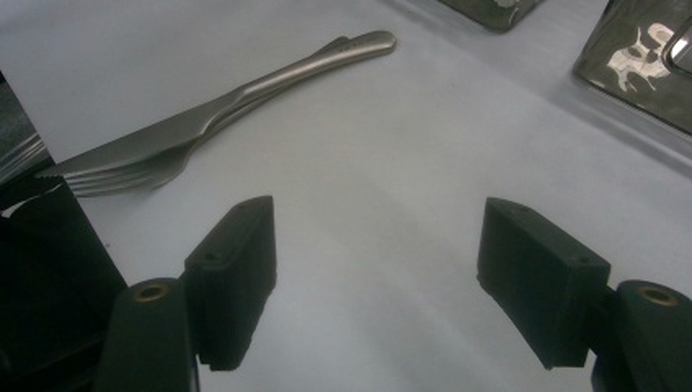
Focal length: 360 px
When pixel 408,239 and pixel 31,286 are compared by camera distance, the farther is pixel 31,286.
The range from the camera to pixel 389,57 is twenty-three centimetres.
Pixel 501,56 appears at a camera distance of twenty-two centimetres.
